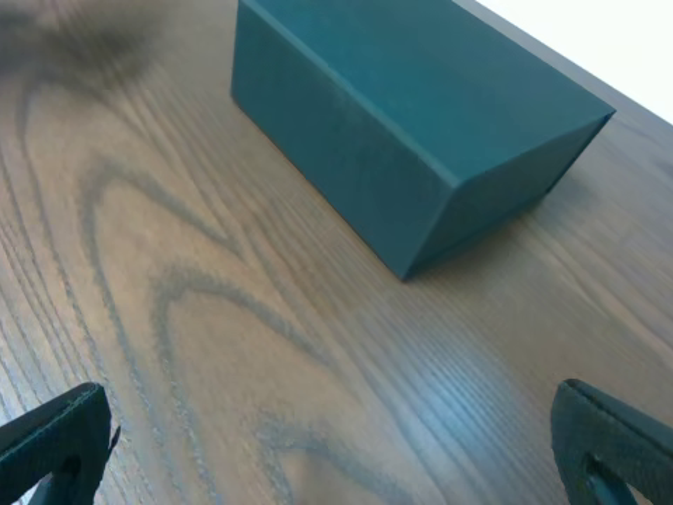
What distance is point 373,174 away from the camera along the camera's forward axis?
261 millimetres

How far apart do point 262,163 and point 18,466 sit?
0.882 ft

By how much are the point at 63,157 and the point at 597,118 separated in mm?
341

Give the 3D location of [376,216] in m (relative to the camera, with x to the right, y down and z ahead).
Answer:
(0.024, -0.021, 0.273)

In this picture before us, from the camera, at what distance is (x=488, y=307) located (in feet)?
0.94

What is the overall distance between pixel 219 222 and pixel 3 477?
219 mm

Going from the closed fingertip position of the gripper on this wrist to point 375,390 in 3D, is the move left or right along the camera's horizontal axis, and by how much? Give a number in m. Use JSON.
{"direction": "right", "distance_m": 0.022}

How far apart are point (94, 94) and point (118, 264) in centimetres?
15.7

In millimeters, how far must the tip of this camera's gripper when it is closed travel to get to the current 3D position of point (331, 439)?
128

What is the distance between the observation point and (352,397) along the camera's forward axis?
0.23 meters

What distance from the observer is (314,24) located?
287mm

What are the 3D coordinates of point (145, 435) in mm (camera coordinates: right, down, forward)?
(-82, 79, 193)

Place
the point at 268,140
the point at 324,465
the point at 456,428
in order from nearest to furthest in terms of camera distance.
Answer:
the point at 324,465 → the point at 456,428 → the point at 268,140

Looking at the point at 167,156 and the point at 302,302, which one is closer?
the point at 302,302

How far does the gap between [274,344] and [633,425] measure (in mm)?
181

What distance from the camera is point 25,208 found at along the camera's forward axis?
24.9 centimetres

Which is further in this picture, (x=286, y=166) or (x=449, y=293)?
(x=286, y=166)

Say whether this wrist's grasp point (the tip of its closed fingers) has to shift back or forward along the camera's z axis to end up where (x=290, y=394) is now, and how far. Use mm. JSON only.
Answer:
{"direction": "forward", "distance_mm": 125}

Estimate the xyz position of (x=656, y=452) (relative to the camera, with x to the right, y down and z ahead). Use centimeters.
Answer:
(4.7, 2.9, 6.8)

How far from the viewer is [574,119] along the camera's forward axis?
0.930ft

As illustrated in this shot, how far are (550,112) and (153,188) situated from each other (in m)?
0.25

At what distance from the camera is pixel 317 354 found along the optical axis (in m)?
0.24

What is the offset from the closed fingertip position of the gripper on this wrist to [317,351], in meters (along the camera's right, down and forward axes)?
(-0.007, 0.017, 0.143)

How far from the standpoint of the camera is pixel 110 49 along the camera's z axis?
361 mm

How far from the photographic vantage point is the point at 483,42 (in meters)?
0.33

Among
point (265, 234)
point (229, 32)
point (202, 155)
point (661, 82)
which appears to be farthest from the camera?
point (661, 82)

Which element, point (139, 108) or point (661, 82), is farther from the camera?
point (661, 82)
